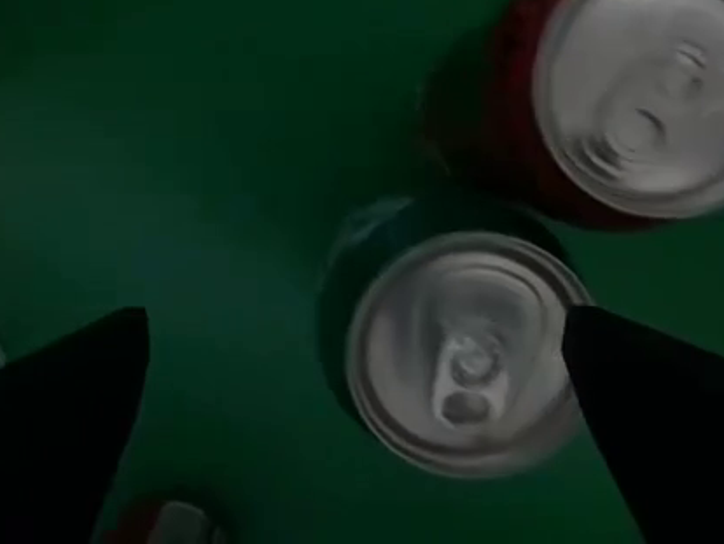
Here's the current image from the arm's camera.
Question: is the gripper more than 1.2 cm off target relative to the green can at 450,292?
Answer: Yep

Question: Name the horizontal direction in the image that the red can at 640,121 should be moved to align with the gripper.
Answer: left

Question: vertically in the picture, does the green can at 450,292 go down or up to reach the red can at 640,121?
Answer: up

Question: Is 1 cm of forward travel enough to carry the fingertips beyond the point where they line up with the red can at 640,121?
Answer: Nope

